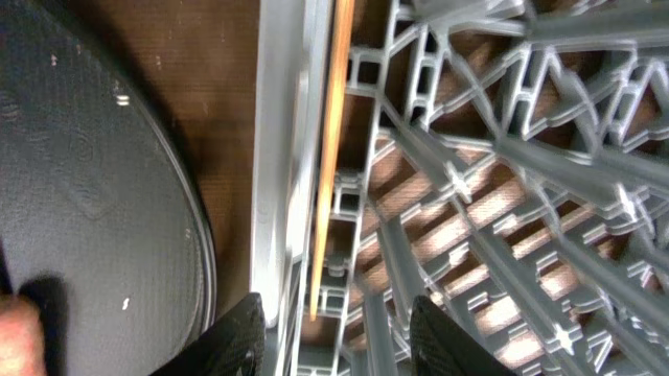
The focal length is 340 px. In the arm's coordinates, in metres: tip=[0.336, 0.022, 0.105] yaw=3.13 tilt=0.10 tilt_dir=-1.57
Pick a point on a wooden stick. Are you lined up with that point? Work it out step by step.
Wooden stick: pixel (328, 168)
Where the gripper would land: (332, 202)
Gap right in the picture ≈ -0.001 m
Gap up in the picture ≈ 0.018 m
Picture right, in the arm's axes = (cos(yaw), sin(yaw)) = (cos(3.13), sin(3.13)) = (-1.000, 0.012)
Picture up, in the arm's axes = (-sin(yaw), cos(yaw)) = (-0.012, -1.000)
Move = gap right · picture right + gap up · picture up = -0.001 · (-1.000, 0.012) + 0.018 · (-0.012, -1.000) = (0.001, -0.018) m
New position = tip + move = (0.336, 0.022) + (0.001, -0.018) = (0.337, 0.004) m
Length of the move = √(0.001² + (-0.018)²) = 0.018 m
Lined up (within 0.02 m)? 0.018 < 0.02, so yes
